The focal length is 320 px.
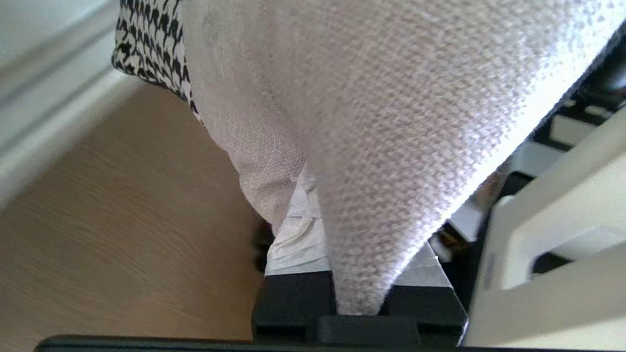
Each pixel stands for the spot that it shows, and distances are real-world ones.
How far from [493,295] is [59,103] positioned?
585 mm

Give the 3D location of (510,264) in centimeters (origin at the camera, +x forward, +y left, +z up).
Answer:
(29.3, -18.1, -7.9)

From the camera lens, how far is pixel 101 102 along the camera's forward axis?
18.62 inches

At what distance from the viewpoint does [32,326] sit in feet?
1.397

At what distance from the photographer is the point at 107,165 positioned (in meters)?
0.514

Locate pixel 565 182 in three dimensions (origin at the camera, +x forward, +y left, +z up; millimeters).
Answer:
(256, -204, -2)

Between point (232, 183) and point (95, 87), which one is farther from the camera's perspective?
point (232, 183)

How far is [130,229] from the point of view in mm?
517

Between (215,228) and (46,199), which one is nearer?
(46,199)

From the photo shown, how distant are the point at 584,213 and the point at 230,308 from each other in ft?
1.774

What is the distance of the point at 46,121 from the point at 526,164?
2.078 feet

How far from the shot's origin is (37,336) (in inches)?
16.71

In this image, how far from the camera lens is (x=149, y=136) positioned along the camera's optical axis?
56.0 cm

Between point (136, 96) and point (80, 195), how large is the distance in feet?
0.603

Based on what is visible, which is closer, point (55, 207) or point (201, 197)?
point (55, 207)

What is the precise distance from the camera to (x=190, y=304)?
54.4 centimetres

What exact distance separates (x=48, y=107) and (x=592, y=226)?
627 mm

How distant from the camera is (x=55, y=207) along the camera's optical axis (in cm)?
46.5

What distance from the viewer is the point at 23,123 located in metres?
0.411

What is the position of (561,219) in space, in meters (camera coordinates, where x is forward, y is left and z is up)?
(0.262, -0.205, -0.033)

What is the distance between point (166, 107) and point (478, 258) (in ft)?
1.842
